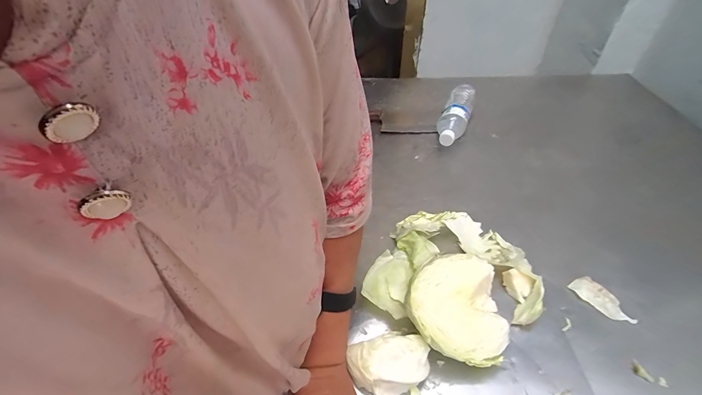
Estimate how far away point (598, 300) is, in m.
0.43
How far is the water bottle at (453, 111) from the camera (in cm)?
76.7
